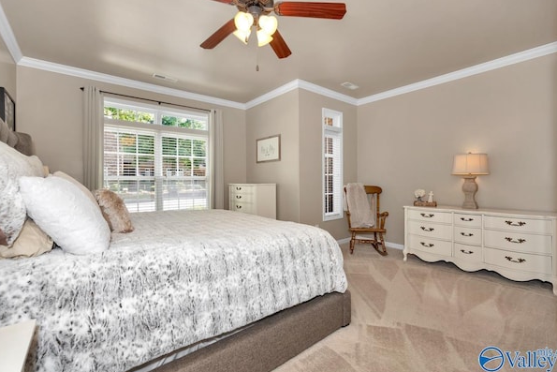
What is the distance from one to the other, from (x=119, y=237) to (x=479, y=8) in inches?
134

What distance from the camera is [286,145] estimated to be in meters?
4.28

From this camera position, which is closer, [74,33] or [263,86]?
[74,33]

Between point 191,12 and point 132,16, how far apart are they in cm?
56

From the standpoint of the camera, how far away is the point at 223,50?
303cm

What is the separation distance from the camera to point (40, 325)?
0.99 m

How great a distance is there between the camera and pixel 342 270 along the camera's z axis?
1988 millimetres

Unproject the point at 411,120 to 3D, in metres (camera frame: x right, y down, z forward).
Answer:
(2.11, -1.05, 4.20)

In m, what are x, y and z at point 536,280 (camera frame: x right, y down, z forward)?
(2.85, 1.04, 2.96)

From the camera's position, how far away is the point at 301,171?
13.5 ft

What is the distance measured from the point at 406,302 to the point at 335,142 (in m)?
2.91

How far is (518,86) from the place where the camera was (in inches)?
127

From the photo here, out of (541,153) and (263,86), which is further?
(263,86)

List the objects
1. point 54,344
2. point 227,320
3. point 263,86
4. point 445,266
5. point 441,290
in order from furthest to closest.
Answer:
point 263,86 > point 445,266 > point 441,290 > point 227,320 > point 54,344

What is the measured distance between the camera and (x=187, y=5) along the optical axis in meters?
2.26

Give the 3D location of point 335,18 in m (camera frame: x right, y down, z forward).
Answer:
(0.40, -1.17, 1.82)

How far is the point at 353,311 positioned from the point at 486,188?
2.61 meters

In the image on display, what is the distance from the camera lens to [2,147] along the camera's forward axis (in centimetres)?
118

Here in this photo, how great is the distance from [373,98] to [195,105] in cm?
314

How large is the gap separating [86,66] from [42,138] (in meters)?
1.08

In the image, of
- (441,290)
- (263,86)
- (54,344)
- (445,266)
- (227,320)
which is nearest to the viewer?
(54,344)

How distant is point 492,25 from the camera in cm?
257

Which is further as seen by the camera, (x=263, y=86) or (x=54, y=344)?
(x=263, y=86)
